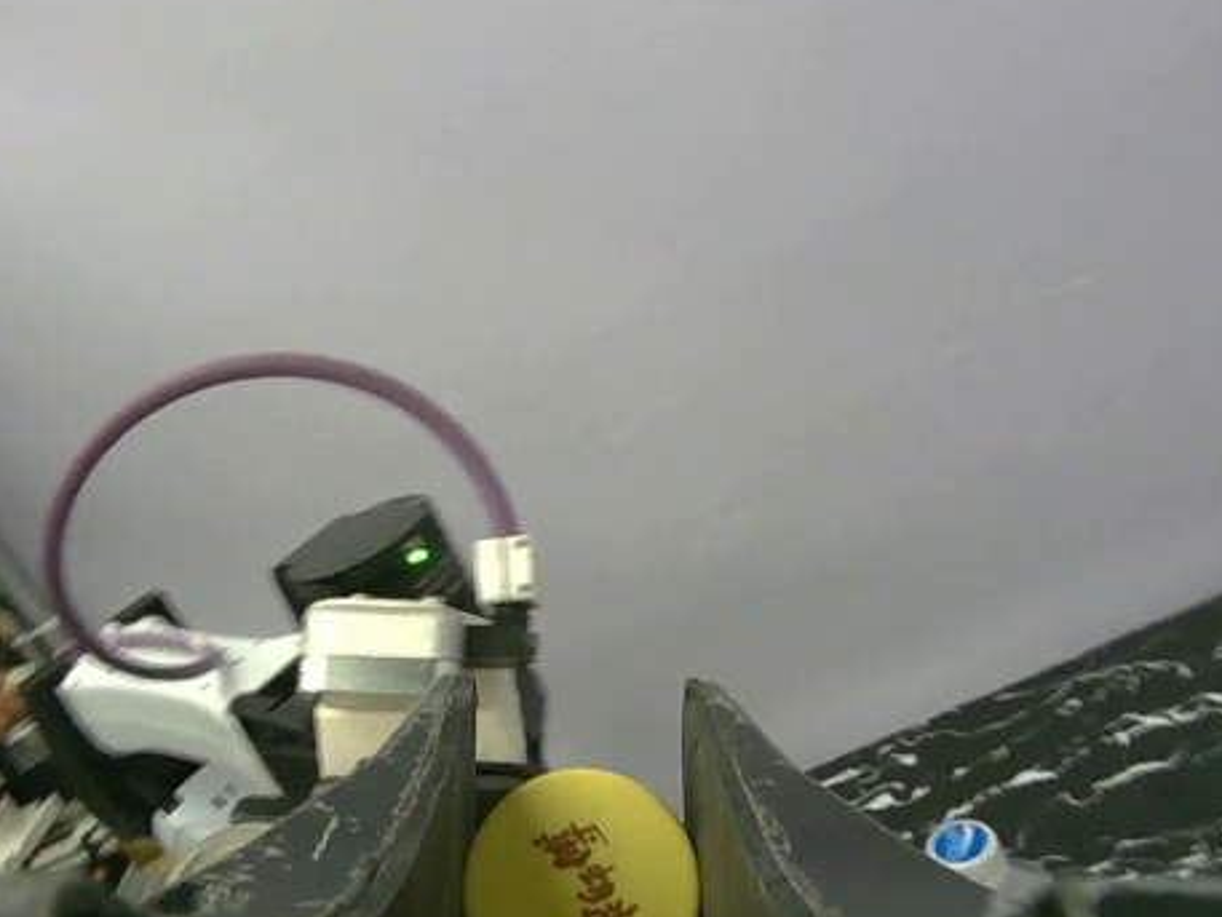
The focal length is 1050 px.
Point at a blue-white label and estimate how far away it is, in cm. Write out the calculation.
Pixel: (961, 840)
Endpoints: (929, 843), (996, 843)
Span in the image = 996 - 929 = 67 px
True span: about 3.0 cm
Depth = focal length * true span / span in the image = 1050 * 3.0 / 67 = 47.0 cm
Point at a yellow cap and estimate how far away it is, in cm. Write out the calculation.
Pixel: (581, 870)
Endpoints: (466, 903), (696, 903)
Span in the image = 696 - 466 = 230 px
True span: about 2.7 cm
Depth = focal length * true span / span in the image = 1050 * 2.7 / 230 = 12.3 cm
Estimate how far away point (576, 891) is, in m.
0.121
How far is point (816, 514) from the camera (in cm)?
83.6
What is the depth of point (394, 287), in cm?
75.2
